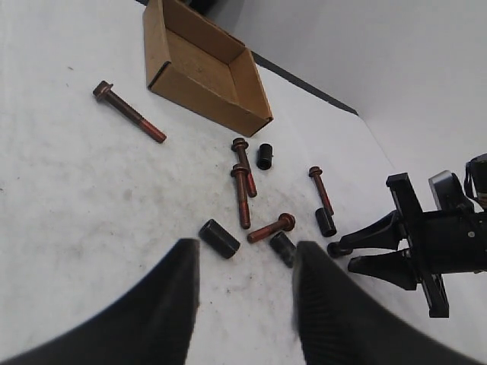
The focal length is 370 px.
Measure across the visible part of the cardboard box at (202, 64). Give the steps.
Physical span ≈ 16.5 cm
Endpoints: (143, 35), (266, 96)
Span in the image = √((266 − 143)² + (96 − 35)²) = 137 px
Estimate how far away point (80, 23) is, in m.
0.382
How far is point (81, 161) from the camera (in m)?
0.281
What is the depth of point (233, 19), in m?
1.388
